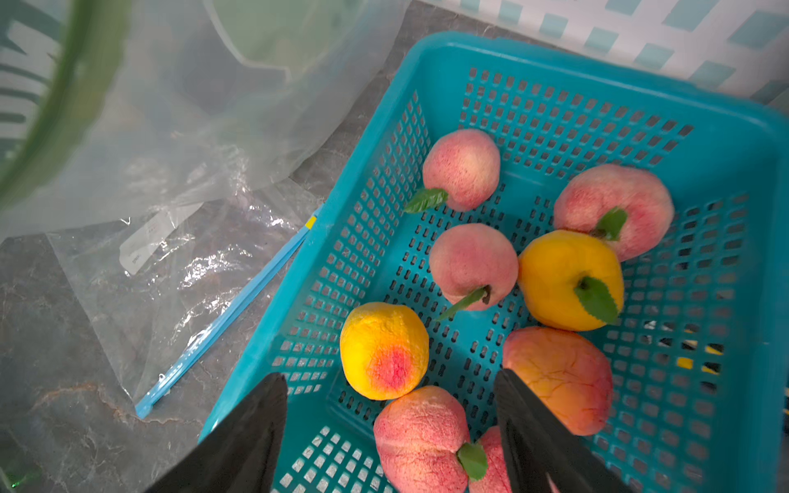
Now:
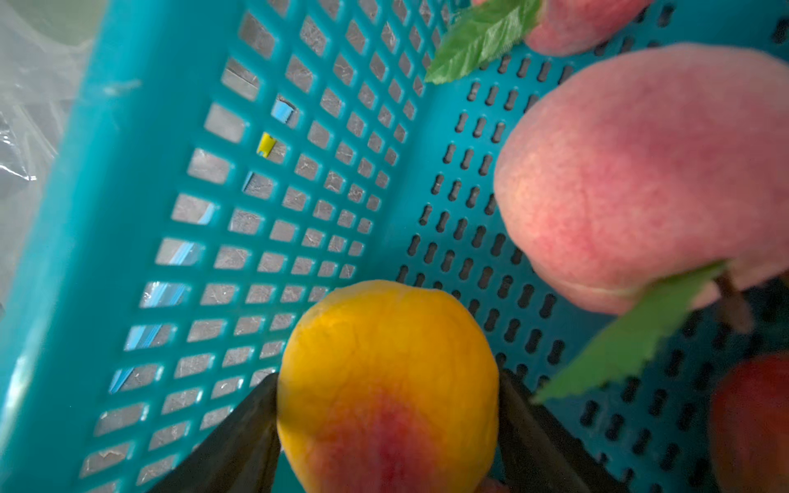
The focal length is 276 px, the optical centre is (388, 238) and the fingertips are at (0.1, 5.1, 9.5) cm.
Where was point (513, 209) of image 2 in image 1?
[433, 269]
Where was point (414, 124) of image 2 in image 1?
[397, 228]
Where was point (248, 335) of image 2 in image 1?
[313, 320]
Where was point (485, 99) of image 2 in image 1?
[429, 221]
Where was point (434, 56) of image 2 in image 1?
[408, 203]
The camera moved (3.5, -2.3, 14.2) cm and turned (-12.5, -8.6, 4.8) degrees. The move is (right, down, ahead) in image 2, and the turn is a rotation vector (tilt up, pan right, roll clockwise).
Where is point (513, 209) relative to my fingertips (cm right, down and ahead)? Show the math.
Same point in image 1: (433, 269)
Lens distortion: small
Corrected for the turn = (433, 269) rotated by (12.5, 8.6, -4.8) degrees = (477, 203)
Shift in x = 477 − 513 = -36 px
Pixels from centre = 477 − 388 = 89 px
Depth = (focal length × move right − pixels from centre × move ahead) / shift = (276 × 3.5 − 89 × 14.2) / (-36) = (966 − 1263.8) / (-36) = -297.8 / (-36) = 8.3 cm
Right of the camera = (x − centre x) × depth / focal length = (513 − 388) × 8.3 / 276 = 3.8 cm
Down from the camera = (y − centre y) × depth / focal length = (209 − 238) × 8.3 / 276 = -0.9 cm
Offset = (right, down, depth) − fingertips = (3.8, -0.9, 8.3) − (0.1, 5.1, 9.5) = (3.7, -6.0, -1.2) cm
Is that point where the fingertips would close? no
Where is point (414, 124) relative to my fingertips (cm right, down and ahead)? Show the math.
Same point in image 1: (397, 228)
Lens distortion: small, but non-square pixels can throw off triangulation
Depth ≈ 13.3 cm
Right of the camera ≈ 1.3 cm
Down from the camera ≈ -5.1 cm
Offset = (right, down, depth) − fingertips = (1.3, -5.1, 13.3) − (0.1, 5.1, 9.5) = (1.2, -10.2, 3.8) cm
Is that point where the fingertips would close? no
